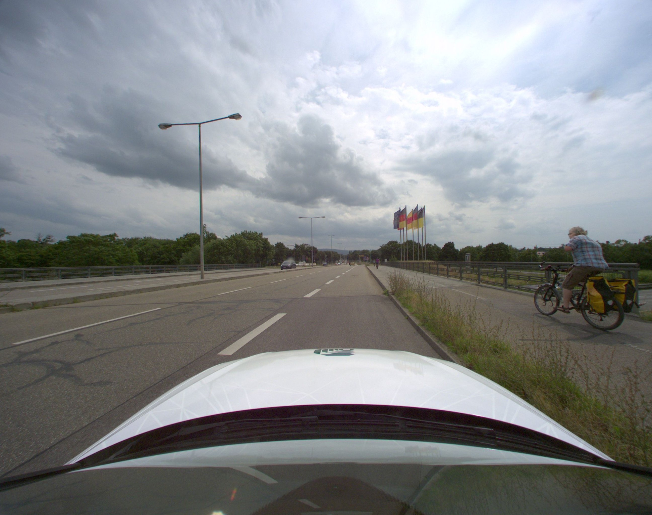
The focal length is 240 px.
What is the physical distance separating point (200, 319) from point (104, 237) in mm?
81161

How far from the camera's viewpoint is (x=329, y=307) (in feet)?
25.9

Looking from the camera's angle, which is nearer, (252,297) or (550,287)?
(550,287)

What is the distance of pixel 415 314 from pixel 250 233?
210 feet

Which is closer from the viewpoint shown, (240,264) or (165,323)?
(165,323)

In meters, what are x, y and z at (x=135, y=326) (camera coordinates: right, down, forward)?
(-4.40, 1.57, 5.51)

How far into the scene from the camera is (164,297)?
948 cm

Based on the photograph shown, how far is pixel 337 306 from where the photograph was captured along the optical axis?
8.08 metres

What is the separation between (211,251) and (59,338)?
51794mm

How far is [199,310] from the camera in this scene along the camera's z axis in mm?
7271

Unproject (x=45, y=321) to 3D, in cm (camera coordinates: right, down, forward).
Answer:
(-685, 155, 586)

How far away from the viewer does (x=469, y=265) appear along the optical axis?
508 inches

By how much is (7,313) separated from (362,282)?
49.9 feet

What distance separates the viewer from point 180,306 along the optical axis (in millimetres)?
7633

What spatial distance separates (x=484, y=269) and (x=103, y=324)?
13.6 metres

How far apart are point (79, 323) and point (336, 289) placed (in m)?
9.38

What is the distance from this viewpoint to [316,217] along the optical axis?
165 feet

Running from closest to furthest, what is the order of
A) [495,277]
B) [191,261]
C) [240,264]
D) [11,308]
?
[11,308] < [495,277] < [240,264] < [191,261]

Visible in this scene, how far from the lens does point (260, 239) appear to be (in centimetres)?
6390

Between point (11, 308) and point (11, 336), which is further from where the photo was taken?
point (11, 308)

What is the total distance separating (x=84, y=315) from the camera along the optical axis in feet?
21.2

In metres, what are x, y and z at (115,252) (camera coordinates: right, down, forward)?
(-57.04, -0.99, 64.58)

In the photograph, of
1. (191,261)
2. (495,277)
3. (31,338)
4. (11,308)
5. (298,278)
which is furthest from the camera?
(191,261)
